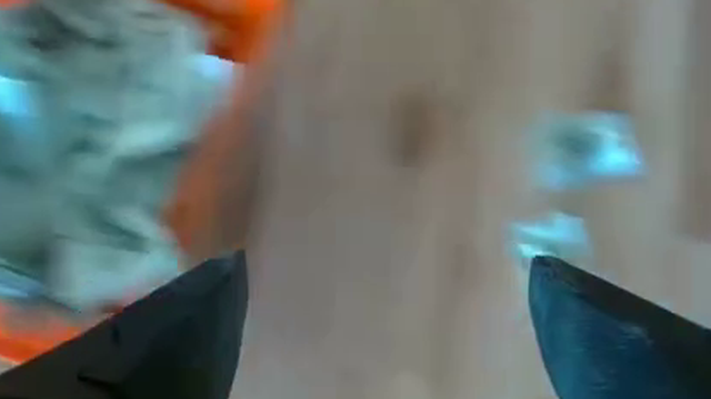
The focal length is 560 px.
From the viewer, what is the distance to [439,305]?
25.5cm

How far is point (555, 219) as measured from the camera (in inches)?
10.78

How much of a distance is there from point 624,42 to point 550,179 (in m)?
0.092

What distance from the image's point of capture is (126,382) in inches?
2.41

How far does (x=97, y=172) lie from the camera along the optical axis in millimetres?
180

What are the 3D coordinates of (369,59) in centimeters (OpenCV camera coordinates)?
(0.6, -6.7, 26.4)

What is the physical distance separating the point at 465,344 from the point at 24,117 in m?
0.198

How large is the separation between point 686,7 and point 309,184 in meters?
0.239

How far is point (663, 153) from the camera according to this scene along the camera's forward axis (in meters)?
0.294

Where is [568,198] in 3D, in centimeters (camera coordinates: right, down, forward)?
(10.6, -0.1, 27.8)

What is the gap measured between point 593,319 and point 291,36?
8.11 inches

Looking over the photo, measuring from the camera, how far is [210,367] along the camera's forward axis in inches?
3.39

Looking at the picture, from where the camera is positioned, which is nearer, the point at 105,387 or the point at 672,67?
the point at 105,387

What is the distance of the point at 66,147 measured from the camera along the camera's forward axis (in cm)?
17.9

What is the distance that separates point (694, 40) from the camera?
30.9cm

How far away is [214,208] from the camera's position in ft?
0.782

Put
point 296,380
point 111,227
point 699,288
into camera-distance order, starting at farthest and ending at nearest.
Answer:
1. point 699,288
2. point 296,380
3. point 111,227

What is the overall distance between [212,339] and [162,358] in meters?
0.017

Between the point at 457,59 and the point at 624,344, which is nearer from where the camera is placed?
the point at 624,344

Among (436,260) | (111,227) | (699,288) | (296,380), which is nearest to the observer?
(111,227)

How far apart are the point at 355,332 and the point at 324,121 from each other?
96 mm

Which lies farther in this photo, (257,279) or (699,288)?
(699,288)

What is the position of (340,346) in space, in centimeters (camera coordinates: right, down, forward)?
(-0.7, 6.4, 24.3)
